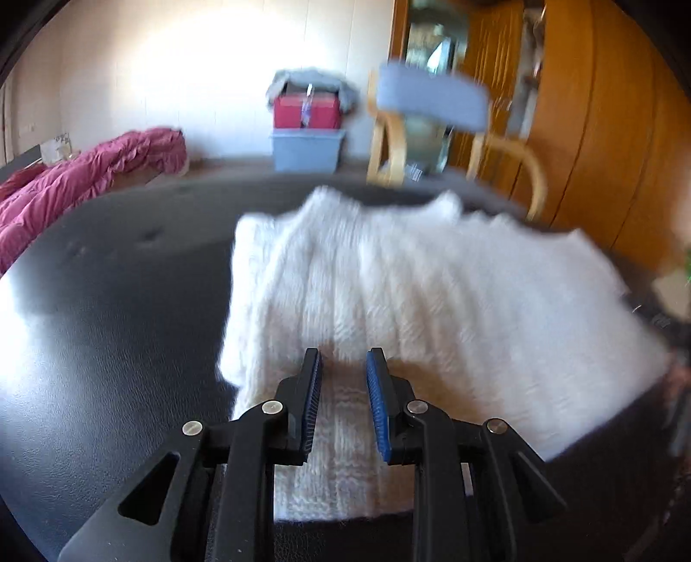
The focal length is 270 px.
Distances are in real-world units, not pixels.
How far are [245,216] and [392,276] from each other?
204 mm

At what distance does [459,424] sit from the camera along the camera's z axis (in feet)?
0.233

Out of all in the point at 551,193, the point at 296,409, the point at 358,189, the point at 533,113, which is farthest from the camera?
the point at 533,113

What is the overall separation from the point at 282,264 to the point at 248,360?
0.227ft

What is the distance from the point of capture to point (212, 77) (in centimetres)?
157.3

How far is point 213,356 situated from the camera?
15.1cm

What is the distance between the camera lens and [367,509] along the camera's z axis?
0.252 ft

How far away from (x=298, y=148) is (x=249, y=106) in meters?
0.713

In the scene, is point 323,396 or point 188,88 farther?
point 188,88

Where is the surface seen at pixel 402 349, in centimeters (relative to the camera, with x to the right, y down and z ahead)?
(3.1, 3.1, 13.0)

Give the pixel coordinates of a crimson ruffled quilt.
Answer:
[87, 177]

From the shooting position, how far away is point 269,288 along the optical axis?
0.148m

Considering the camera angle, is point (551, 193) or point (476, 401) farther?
point (551, 193)

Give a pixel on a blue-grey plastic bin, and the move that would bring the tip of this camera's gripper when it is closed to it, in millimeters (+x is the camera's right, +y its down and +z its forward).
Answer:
(308,149), offset (-258, -1113, 1726)

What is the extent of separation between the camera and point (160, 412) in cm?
11.6

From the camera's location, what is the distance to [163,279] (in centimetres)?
19.8

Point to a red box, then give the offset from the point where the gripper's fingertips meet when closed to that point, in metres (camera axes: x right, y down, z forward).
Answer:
(308, 111), offset (-0.244, -1.339, 1.506)

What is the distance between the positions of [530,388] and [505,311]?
0.185 feet

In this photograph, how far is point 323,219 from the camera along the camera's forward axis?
0.209 m

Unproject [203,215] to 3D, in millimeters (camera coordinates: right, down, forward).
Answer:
(-170, -89, 287)
